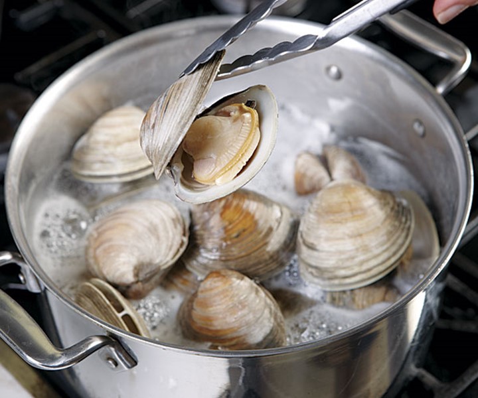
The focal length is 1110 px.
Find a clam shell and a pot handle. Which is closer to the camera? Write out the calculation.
Clam shell: at (175, 113), depth ≈ 57.1 cm
Pot handle: at (431, 45), depth ≈ 69.0 cm
Depths: 57.1 < 69.0
Closer: clam shell
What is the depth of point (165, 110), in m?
0.576
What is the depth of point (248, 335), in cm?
60.8
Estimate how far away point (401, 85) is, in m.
0.720
